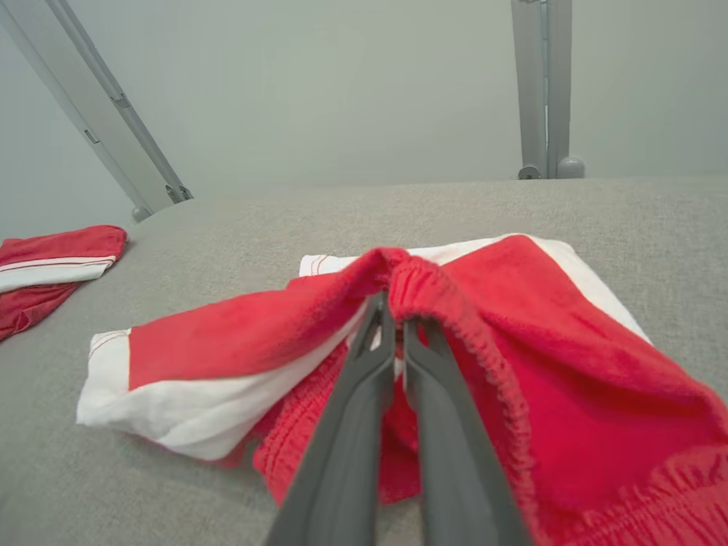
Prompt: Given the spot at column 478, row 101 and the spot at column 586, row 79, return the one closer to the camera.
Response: spot at column 586, row 79

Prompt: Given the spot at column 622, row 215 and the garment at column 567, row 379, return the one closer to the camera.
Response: garment at column 567, row 379

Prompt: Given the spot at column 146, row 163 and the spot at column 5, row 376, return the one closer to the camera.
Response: spot at column 5, row 376

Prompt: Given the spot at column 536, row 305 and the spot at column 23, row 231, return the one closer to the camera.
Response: spot at column 536, row 305

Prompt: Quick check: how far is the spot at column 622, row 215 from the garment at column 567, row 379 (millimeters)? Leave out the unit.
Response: 168

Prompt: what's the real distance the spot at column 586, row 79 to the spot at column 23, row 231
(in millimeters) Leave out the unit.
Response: 1152

